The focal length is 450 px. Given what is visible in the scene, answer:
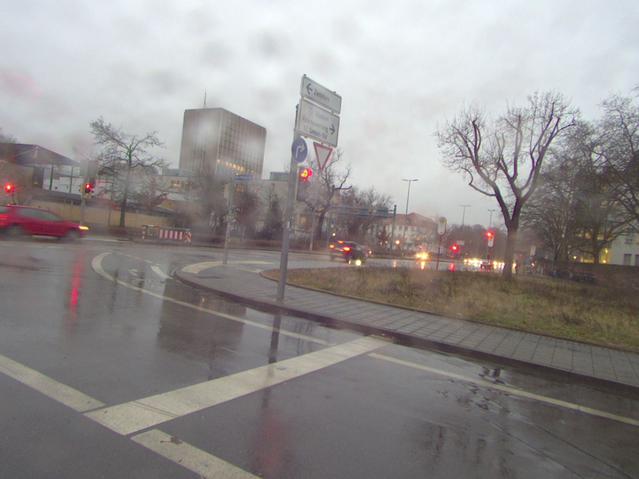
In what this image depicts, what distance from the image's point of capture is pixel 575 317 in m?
11.5

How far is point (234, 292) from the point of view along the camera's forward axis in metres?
11.4

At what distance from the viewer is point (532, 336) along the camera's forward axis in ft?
32.5

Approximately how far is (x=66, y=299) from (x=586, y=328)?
11344 millimetres

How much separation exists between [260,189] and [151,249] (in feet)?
69.6

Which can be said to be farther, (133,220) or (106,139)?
(133,220)

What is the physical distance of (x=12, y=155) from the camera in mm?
38203

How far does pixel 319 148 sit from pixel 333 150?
0.50 meters

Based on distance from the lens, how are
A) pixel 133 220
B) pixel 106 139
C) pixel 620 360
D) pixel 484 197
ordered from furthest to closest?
pixel 133 220, pixel 106 139, pixel 484 197, pixel 620 360

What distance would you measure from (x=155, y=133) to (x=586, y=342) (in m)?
52.9

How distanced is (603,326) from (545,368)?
471cm

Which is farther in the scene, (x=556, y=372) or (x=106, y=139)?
(x=106, y=139)

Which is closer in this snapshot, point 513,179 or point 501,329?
point 501,329

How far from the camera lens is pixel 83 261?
14231mm

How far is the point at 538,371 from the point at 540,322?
12.1 ft

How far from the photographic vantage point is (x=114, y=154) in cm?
5252

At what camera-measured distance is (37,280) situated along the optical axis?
9.60m

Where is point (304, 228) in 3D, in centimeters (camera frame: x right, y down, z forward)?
(-230, -153, 6804)

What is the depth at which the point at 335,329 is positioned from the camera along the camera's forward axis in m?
8.69

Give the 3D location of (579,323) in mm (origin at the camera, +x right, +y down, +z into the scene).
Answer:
(6321, 1974, 11315)

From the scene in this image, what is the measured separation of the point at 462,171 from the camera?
84.9 feet

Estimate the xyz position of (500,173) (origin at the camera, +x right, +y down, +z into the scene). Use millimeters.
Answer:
(9887, -3465, 25336)

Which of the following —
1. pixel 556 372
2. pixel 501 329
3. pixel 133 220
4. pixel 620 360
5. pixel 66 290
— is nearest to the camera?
pixel 556 372
